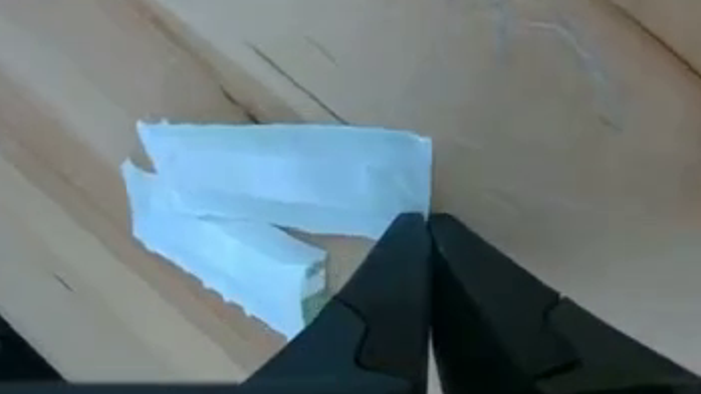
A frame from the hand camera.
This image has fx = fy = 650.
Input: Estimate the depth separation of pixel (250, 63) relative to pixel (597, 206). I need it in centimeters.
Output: 2.1cm
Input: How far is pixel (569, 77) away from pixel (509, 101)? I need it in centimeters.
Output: 0.9cm
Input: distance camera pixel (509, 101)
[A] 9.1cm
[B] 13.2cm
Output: A
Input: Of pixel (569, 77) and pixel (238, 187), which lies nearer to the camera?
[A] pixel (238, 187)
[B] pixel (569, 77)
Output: B
